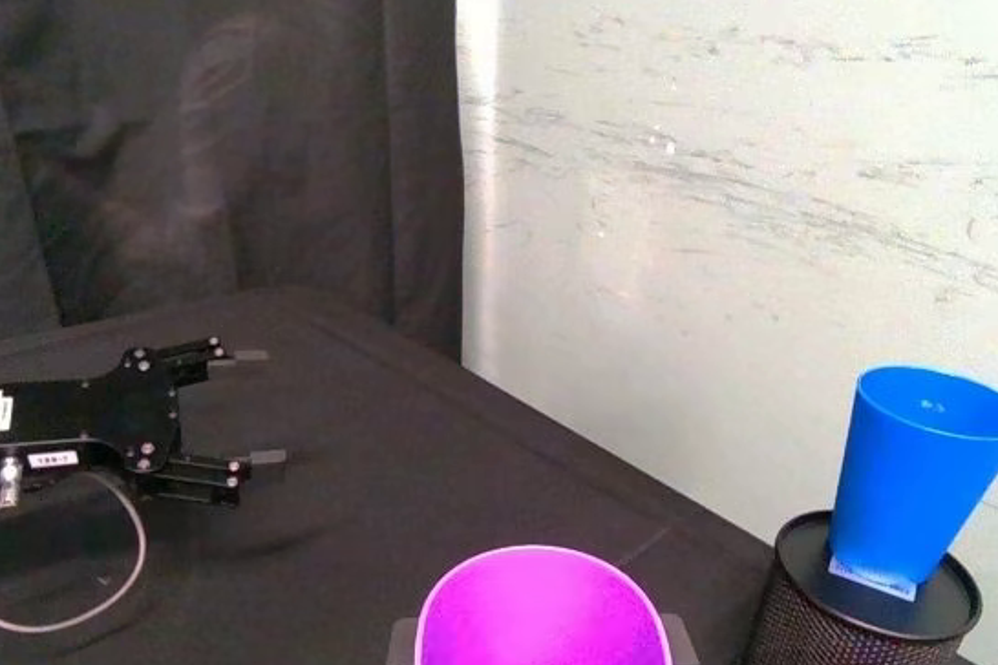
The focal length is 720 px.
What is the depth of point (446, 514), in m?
0.50
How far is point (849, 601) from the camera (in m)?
0.30
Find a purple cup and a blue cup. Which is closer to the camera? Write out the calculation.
Purple cup: pixel (541, 658), depth ≈ 17.0 cm
Blue cup: pixel (934, 435), depth ≈ 27.0 cm
Comparison: 17.0 < 27.0
Closer: purple cup
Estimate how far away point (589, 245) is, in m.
0.91
